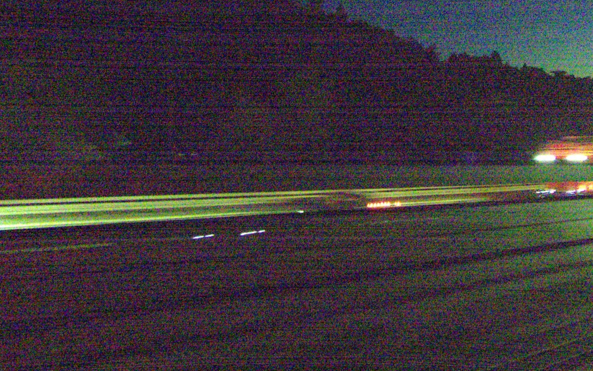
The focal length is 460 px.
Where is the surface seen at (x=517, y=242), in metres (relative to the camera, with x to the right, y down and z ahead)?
(1.82, 0.45, 3.69)

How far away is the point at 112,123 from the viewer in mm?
69972

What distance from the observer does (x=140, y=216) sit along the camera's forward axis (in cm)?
238

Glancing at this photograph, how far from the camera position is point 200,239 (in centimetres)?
241

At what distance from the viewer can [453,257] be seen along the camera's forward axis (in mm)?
3279

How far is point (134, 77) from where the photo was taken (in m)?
77.3

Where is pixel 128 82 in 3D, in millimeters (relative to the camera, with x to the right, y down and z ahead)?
(-27995, -16676, 76686)

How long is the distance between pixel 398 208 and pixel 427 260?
1.40 feet

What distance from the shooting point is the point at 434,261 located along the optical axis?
130 inches

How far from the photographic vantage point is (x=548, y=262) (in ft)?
12.8

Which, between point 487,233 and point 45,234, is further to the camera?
point 487,233

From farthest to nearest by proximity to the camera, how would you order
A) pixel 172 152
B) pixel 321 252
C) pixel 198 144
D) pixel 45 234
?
pixel 198 144 > pixel 172 152 > pixel 321 252 > pixel 45 234

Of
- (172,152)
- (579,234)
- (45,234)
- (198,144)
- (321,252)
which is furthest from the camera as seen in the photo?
(198,144)

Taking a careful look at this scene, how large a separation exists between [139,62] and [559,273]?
273ft

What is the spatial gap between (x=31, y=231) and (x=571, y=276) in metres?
4.13

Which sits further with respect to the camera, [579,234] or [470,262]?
[579,234]

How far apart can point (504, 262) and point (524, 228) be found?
332 mm

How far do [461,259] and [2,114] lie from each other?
42180 mm

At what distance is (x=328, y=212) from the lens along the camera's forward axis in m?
2.95

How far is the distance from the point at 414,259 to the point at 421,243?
0.12m

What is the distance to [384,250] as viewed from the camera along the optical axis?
3040 mm

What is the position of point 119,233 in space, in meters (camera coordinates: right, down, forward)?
(-0.83, 0.21, 2.22)

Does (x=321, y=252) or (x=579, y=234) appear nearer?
(x=321, y=252)
